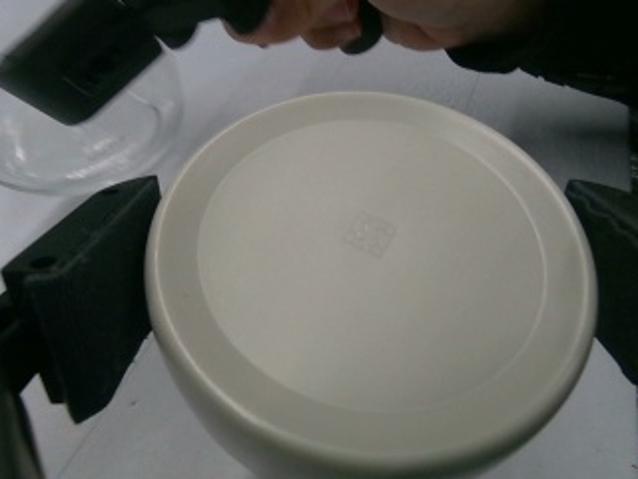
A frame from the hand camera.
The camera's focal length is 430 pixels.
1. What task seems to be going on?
Gripping a round off-white object
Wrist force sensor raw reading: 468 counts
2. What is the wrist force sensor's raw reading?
468 counts
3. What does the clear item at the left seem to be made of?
Clear glass or plastic
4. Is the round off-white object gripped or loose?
It is held between the black gripper jaws.
5. Estimate the distance between the camera and the spot @ <80, 140>. I need it in mm. No need to be exact.
The distance between the lens and the spot @ <80, 140> is 254 millimeters.
6. What is the depth value of the round white lid @ <369, 280> (mm)? No need to be exact.
The round white lid @ <369, 280> sits 73 millimeters from the camera.
7. How far from the camera would you say point <333, 58> is (mm)? No need to be exact.
From the viewpoint of this photo, point <333, 58> is 311 millimeters away.
